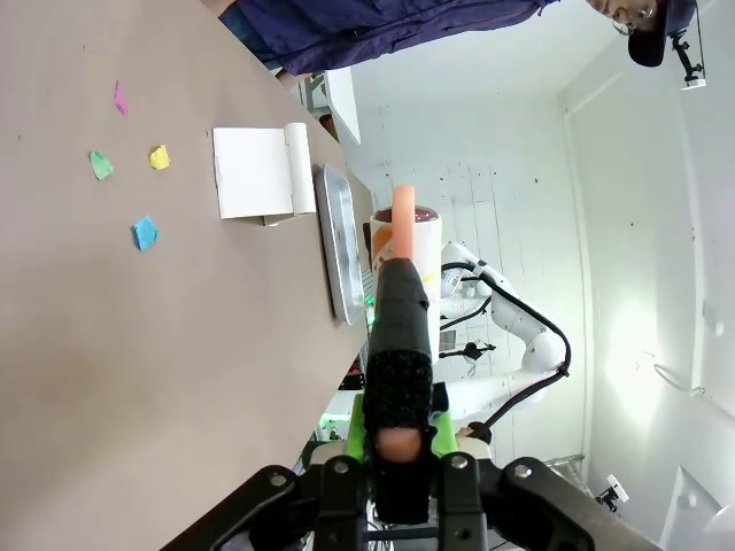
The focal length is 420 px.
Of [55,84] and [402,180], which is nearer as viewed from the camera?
[55,84]

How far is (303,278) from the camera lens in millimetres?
708

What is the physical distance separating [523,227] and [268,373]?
372.2 centimetres

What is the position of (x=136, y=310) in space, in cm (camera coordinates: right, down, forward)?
(-17.0, 2.1, 27.2)

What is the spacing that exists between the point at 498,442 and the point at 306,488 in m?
4.52

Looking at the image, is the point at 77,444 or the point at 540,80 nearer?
the point at 77,444

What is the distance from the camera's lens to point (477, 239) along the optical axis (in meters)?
3.91

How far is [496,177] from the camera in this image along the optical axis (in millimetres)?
3800

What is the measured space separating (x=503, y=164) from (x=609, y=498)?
140.13 inches

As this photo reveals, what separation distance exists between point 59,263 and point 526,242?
157.61 inches

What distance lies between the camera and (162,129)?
1.047 feet

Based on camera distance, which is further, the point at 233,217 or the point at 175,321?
the point at 233,217

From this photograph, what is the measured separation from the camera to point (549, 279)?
378.0 centimetres

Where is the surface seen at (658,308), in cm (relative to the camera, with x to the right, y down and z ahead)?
(203.6, 18.7, 241.9)

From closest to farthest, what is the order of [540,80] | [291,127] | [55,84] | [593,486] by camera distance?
[55,84] → [291,127] → [540,80] → [593,486]

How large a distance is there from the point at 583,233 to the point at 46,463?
13.410 feet

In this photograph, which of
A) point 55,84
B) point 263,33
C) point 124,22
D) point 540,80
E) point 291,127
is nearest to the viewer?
point 55,84

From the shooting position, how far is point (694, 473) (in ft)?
6.24

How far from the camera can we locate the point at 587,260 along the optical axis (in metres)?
3.56

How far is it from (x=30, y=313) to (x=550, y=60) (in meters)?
3.59

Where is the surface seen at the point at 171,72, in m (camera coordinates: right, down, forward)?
(-0.187, -0.199, 0.331)

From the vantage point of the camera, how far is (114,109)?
0.25 m

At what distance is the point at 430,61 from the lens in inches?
120.89
